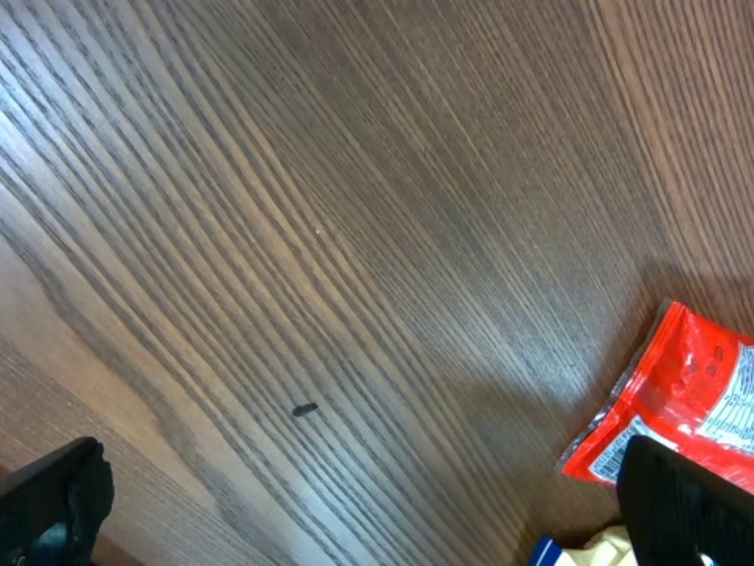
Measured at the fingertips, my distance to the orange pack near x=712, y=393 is 21.8 cm.
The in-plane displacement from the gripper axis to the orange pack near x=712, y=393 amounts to 16.4 cm right and 7.9 cm down.
